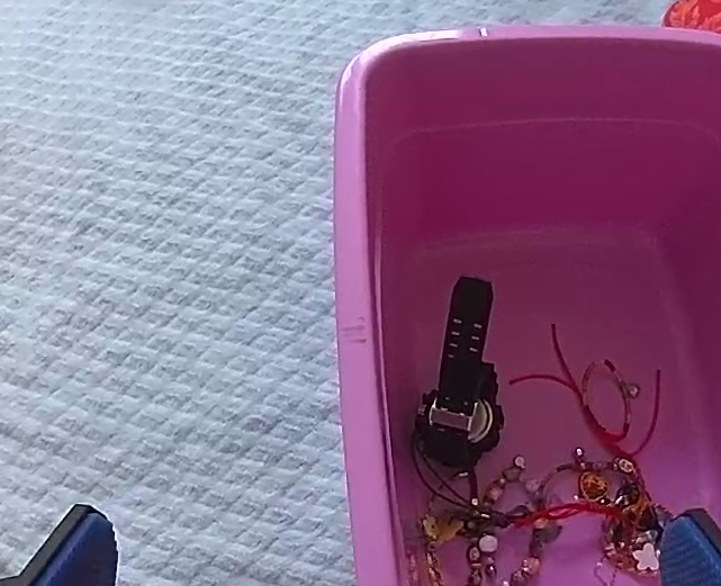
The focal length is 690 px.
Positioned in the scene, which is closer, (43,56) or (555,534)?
(555,534)

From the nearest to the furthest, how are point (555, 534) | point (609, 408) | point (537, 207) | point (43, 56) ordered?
point (555, 534), point (609, 408), point (537, 207), point (43, 56)

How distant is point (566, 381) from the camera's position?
1.506 ft

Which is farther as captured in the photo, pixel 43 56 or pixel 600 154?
pixel 43 56

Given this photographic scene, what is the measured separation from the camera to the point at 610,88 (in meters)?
0.380

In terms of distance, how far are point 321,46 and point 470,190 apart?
231 mm

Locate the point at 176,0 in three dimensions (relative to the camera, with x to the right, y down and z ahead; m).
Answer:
(-0.186, -0.292, 0.631)

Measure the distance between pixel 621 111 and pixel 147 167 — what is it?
14.48 inches

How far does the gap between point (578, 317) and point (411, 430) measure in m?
0.149

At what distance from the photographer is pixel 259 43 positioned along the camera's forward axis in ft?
1.969

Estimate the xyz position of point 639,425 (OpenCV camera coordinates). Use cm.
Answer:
(19.1, 9.0, 44.2)

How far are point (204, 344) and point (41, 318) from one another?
5.39 inches

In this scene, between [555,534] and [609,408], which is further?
[609,408]

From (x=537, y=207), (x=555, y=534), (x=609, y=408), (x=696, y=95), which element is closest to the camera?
(x=696, y=95)

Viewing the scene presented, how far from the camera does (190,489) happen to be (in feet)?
1.438

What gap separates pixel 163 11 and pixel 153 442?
1.377 feet

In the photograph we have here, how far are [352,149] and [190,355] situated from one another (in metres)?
0.220

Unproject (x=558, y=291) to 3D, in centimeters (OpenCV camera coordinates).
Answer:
(14.4, -0.1, 48.9)

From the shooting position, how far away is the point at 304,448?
1.467 ft

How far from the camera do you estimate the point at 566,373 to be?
0.460 meters

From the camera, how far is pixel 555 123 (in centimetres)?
40.6

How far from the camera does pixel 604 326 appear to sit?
475 mm

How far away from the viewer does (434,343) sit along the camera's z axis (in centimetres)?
47.7
